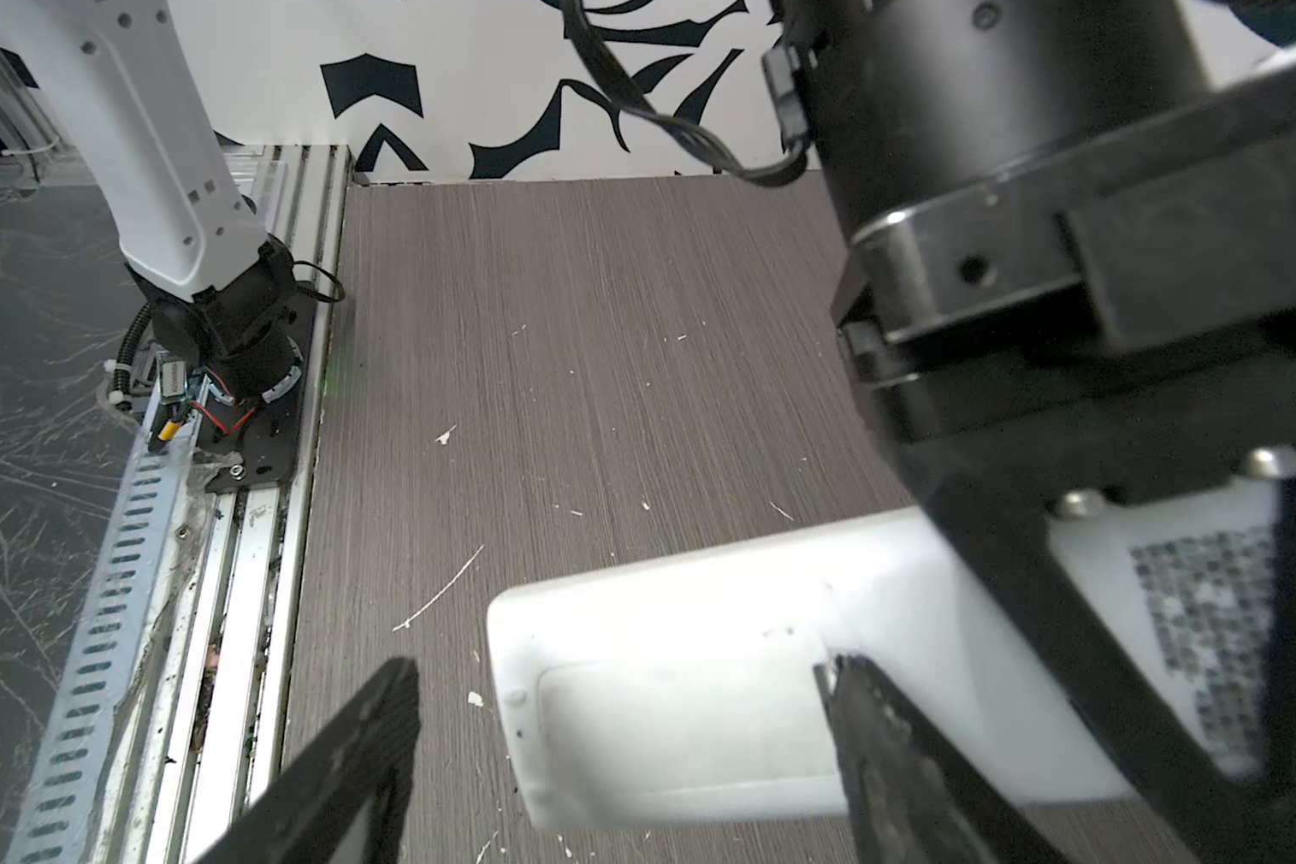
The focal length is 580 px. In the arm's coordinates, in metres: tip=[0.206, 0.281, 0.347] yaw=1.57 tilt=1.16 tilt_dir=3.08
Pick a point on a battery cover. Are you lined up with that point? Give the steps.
Battery cover: at (673, 725)
Going straight down, the gripper lands at: (612, 714)
Offset right in the picture ≈ 0.012 m
Offset up in the picture ≈ -0.003 m
Picture right, in the arm's axes = (cos(yaw), sin(yaw)) = (cos(1.57), sin(1.57)) = (0.001, 1.000)
Picture up, in the arm's axes = (-sin(yaw), cos(yaw)) = (-1.000, 0.001)
Move = offset right × picture right + offset up × picture up = 0.012 × (0.001, 1.000) + (-0.003) × (-1.000, 0.001) = (0.003, 0.012) m
New position = tip + move = (0.206, 0.281) + (0.003, 0.012) = (0.209, 0.293) m
Distance to move = √(0.003² + 0.012²) = 0.012 m
Lined up (within 0.02 m)? 0.012 < 0.02, so yes
